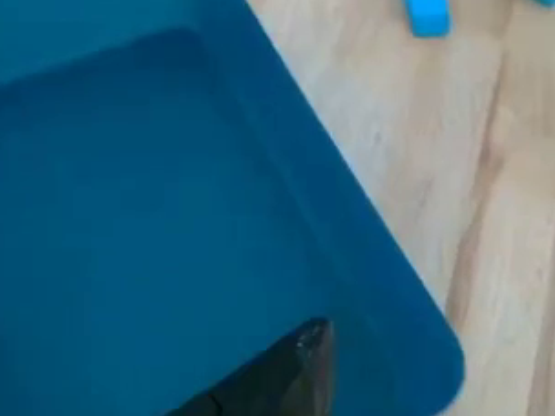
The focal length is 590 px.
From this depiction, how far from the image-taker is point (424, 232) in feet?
0.94

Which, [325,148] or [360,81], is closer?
[325,148]

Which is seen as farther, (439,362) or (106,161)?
(106,161)

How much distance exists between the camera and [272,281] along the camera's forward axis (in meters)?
0.28

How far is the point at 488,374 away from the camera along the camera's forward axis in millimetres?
258

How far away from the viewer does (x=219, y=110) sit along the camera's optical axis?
1.047 feet

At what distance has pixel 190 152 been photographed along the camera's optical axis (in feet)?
1.01

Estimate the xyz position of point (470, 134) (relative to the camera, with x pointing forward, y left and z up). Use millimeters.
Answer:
(311, -105, 41)

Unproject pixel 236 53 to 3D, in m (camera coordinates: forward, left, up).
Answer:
(0.300, 0.018, 0.075)

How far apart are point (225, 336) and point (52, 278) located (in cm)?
8.1

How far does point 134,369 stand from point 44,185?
100 mm

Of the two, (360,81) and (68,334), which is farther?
(360,81)

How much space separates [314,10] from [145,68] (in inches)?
3.95

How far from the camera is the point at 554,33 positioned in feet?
1.11

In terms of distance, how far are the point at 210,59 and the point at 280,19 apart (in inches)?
1.89

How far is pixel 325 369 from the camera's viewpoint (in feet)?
0.31

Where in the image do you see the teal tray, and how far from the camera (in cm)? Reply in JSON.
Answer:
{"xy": [73, 210], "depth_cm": 29.7}

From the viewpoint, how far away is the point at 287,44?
33.7 centimetres
